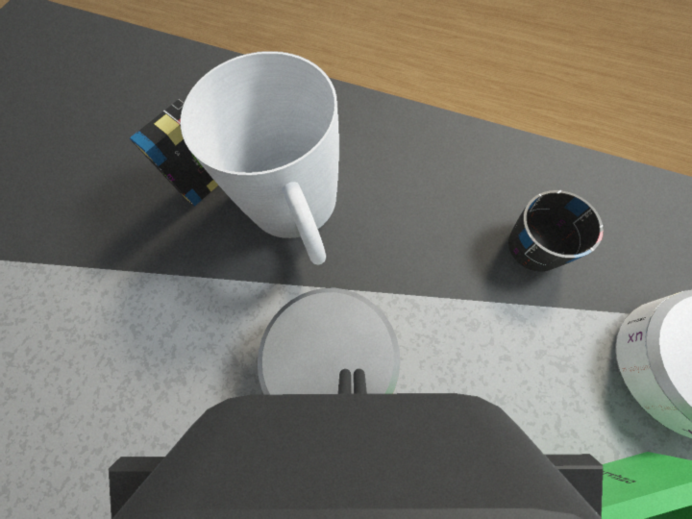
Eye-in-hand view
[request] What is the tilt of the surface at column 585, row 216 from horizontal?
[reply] 86°.
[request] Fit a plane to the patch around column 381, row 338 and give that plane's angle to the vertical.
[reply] 90°.
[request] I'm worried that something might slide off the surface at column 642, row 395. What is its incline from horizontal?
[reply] 90°.
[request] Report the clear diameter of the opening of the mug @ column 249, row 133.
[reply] 3 inches.
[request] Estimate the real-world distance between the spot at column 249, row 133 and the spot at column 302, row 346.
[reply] 6 inches.
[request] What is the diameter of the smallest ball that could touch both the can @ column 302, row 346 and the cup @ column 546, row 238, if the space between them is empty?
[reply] 4 inches.
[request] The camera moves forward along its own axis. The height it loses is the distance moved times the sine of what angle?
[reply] 69°.
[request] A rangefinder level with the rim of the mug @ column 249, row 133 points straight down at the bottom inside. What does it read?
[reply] 4 inches.
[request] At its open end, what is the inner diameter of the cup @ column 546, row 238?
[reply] 2 inches.
